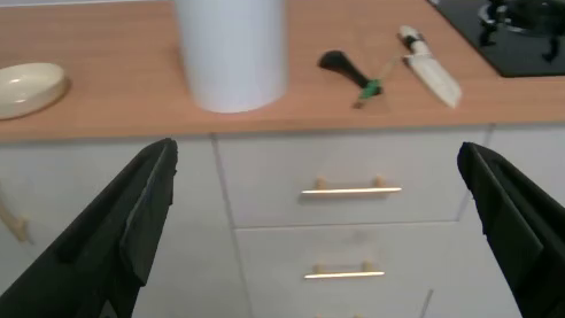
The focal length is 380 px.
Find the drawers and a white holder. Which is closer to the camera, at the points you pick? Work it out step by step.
Drawers: at (351, 189), depth: about 51.3 cm
White holder: at (223, 30), depth: about 38.5 cm
Comparison: 38.5 < 51.3
Answer: white holder
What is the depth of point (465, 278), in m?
0.67
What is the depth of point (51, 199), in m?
0.53
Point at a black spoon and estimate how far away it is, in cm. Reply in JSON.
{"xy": [342, 68], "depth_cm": 50.4}
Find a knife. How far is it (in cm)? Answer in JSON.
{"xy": [430, 68], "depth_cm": 50.3}
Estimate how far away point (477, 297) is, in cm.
71.7
